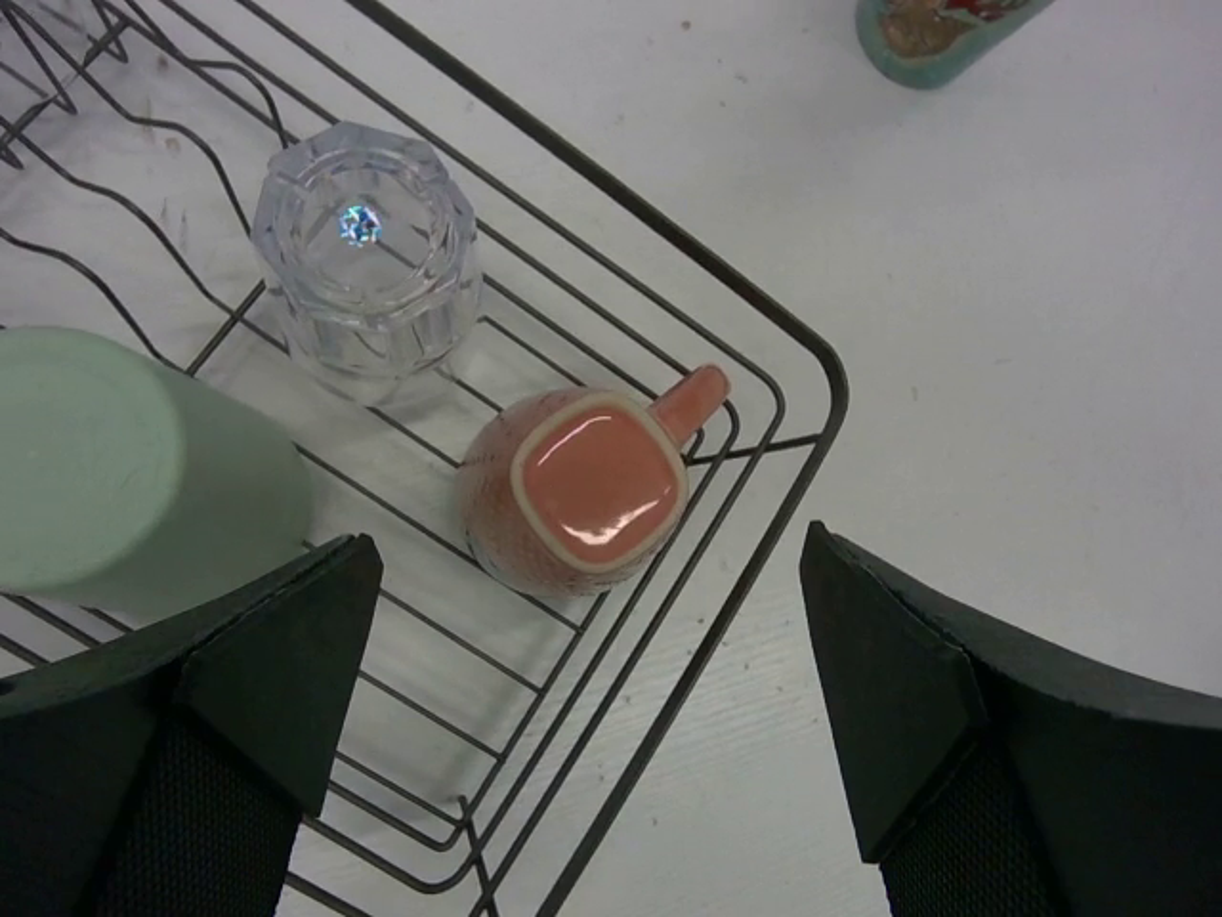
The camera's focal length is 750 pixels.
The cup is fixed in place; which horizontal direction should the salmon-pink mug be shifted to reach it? left
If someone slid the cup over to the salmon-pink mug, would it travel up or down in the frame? down
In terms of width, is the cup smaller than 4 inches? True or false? true
